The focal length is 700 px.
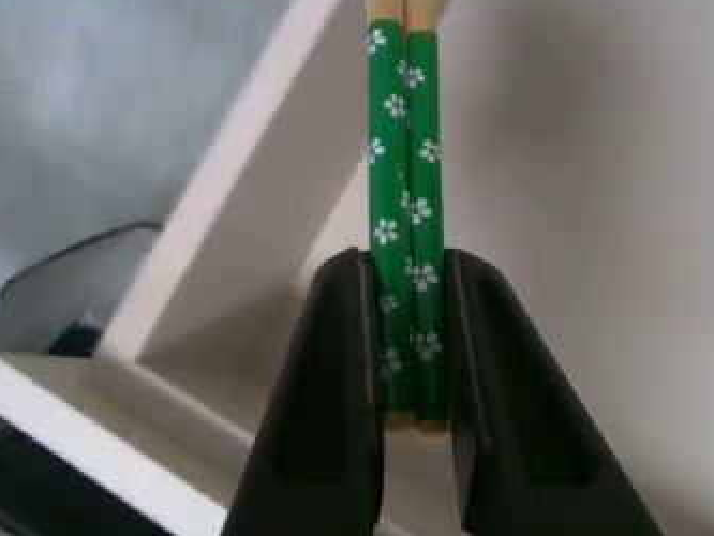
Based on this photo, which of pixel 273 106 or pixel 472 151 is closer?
pixel 273 106

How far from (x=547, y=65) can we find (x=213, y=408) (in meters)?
0.257

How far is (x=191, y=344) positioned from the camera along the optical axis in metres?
0.347

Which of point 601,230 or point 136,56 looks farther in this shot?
point 136,56

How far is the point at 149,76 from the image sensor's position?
0.874 m

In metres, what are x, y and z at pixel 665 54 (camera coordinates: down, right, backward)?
(-0.114, 0.165, -0.379)

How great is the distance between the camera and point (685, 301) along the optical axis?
14.48 inches

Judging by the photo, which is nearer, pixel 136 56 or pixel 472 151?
pixel 472 151

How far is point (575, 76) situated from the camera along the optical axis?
0.389m

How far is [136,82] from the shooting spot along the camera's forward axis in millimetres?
879

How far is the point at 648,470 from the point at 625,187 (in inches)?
5.96

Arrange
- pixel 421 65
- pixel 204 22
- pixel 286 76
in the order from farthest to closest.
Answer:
1. pixel 204 22
2. pixel 286 76
3. pixel 421 65

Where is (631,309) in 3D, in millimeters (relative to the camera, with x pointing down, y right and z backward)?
(23, 147, -374)

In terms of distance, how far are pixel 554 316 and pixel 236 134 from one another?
0.655 ft

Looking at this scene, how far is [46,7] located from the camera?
91.8cm

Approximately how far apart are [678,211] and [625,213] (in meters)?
0.027

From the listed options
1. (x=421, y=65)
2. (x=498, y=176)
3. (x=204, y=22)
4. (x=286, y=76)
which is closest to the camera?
(x=421, y=65)

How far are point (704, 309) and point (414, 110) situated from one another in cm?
29.8

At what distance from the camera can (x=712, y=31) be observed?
0.373 m

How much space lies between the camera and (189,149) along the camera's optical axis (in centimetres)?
85.6

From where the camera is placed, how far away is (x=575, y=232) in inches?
15.13

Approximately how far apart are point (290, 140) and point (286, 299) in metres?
0.122

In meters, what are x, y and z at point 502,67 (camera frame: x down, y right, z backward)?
(-0.113, 0.082, -0.399)
